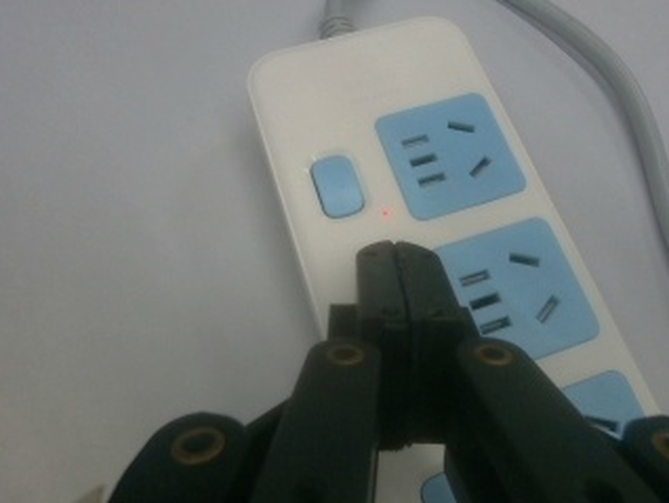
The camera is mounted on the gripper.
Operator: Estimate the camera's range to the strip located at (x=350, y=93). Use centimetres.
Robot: 13.4 centimetres
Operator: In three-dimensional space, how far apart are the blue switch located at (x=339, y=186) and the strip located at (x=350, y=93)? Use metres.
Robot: 0.031 metres
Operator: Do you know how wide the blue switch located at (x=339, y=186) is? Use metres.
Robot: 0.011 metres
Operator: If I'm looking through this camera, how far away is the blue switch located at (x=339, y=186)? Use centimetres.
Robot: 12.4 centimetres
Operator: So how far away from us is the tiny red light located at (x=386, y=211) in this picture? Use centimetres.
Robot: 12.2 centimetres
